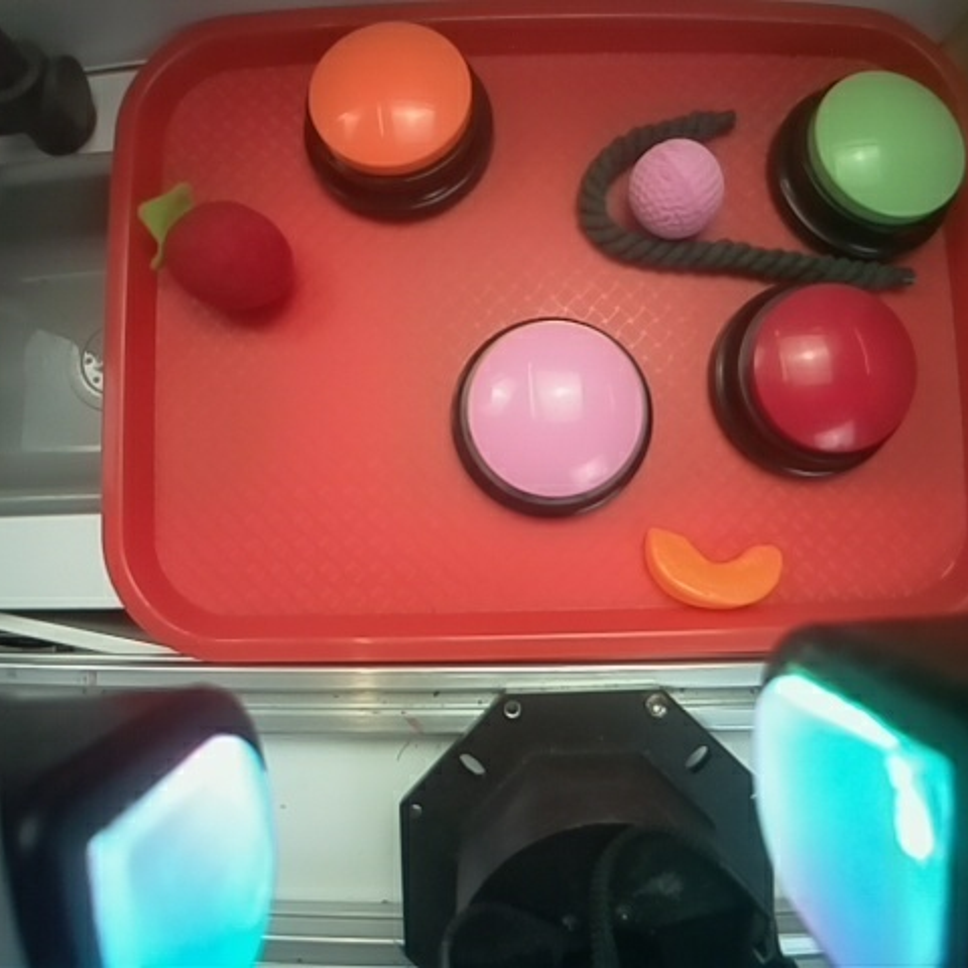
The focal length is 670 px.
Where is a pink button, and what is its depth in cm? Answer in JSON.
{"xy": [557, 412], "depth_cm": 26.7}
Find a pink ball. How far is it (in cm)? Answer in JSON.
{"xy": [676, 190], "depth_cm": 26.9}
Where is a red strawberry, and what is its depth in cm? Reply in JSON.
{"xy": [228, 257], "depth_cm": 26.7}
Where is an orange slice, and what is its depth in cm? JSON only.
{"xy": [714, 573], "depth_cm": 29.1}
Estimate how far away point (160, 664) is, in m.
0.291
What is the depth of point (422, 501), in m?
0.295
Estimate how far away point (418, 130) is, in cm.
27.4
